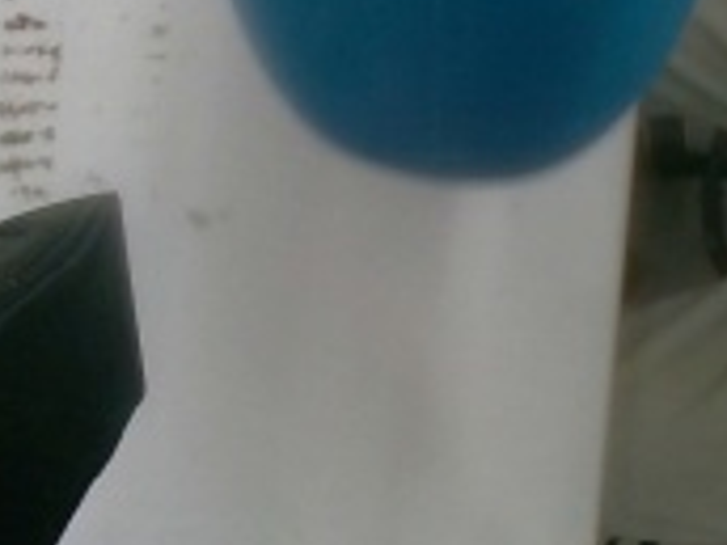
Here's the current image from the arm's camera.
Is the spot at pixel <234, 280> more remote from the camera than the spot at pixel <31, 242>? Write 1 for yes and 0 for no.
1

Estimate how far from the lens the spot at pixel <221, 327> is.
About 37 cm

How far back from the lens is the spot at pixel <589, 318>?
About 35 cm

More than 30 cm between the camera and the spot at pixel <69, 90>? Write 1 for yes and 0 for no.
1

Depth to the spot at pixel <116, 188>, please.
About 37 cm

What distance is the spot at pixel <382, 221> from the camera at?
About 36 cm

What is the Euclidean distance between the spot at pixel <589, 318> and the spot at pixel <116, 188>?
About 19 cm

